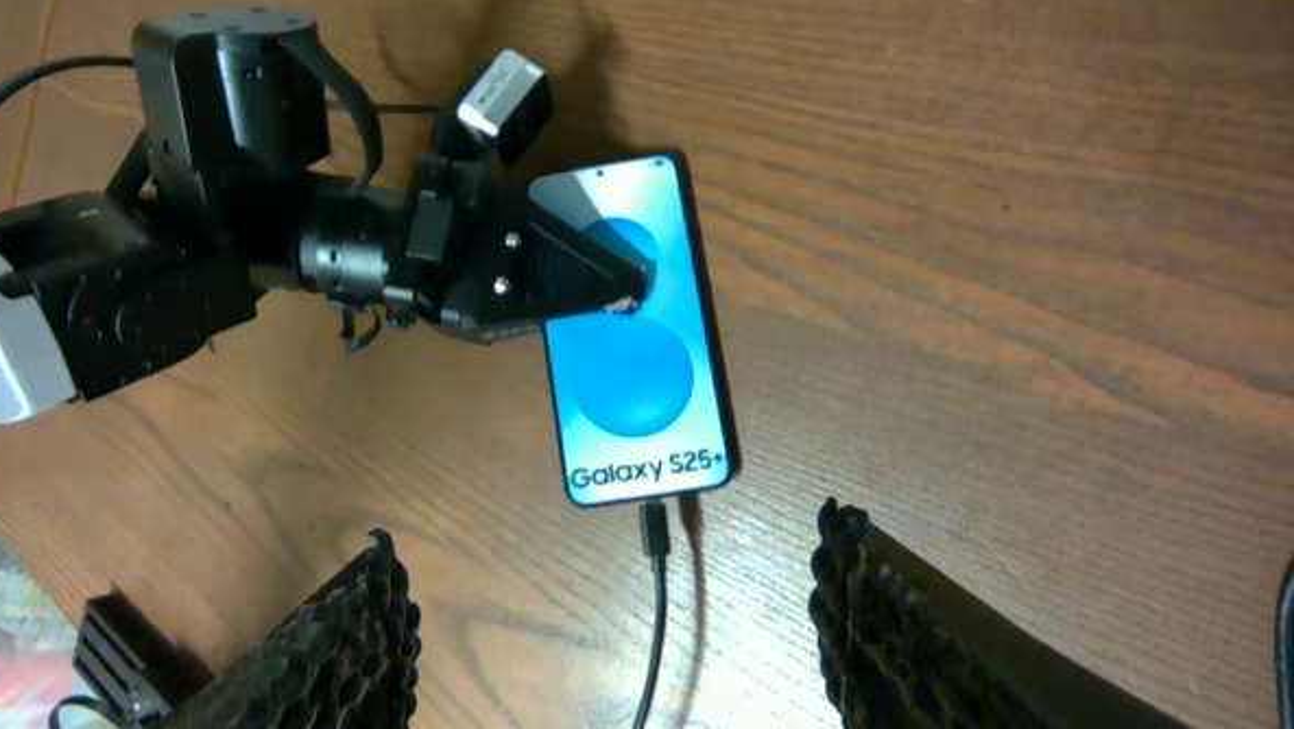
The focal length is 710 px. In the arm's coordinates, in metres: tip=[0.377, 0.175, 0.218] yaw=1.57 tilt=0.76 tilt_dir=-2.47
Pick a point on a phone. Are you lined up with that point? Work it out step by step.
Phone: at (636, 376)
Going straight down, the gripper lands at: (872, 485)
Offset right in the picture ≈ -0.099 m
Offset up in the picture ≈ 0.047 m
Picture right, in the arm's axes = (cos(yaw), sin(yaw)) = (cos(1.57), sin(1.57)) = (0.001, 1.000)
Picture up, in the arm's axes = (-sin(yaw), cos(yaw)) = (-1.000, 0.001)
Move = offset right × picture right + offset up × picture up = -0.099 × (0.001, 1.000) + 0.047 × (-1.000, 0.001) = (-0.047, -0.099) m
New position = tip + move = (0.377, 0.175) + (-0.047, -0.099) = (0.330, 0.076) m
Distance to move = √((-0.047)² + (-0.099)²) = 0.110 m
Lined up (within 0.02 m)? 0.110 ≥ 0.02, so no
